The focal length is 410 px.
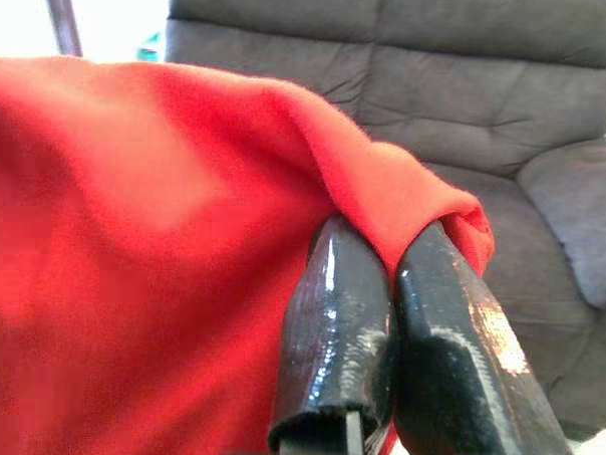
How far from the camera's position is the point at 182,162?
98 millimetres

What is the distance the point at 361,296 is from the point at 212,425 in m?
0.055

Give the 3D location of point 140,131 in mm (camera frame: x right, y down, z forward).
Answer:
(-40, -24, 101)

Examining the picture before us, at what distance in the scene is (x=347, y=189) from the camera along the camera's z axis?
0.236 feet

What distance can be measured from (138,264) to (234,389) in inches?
1.37

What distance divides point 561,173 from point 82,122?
41.33 inches

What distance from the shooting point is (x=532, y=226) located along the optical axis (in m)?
0.853

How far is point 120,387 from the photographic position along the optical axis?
9.6 cm

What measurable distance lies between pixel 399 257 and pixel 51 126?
0.091 m

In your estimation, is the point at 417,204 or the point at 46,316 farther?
the point at 46,316

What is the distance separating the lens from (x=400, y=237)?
0.067 m

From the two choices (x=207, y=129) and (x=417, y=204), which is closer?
(x=417, y=204)

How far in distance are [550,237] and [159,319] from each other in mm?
928

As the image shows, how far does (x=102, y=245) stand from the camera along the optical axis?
0.094 metres

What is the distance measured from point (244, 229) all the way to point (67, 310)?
0.152ft

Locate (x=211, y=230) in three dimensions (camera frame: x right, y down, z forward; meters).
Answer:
(-0.021, 0.001, 0.093)

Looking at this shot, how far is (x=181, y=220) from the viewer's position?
92mm

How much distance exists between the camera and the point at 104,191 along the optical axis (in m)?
0.095

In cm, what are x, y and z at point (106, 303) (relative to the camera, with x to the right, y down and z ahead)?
(-4.5, 1.7, 9.4)

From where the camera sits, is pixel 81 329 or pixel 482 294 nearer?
pixel 482 294

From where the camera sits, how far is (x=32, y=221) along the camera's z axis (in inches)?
4.16
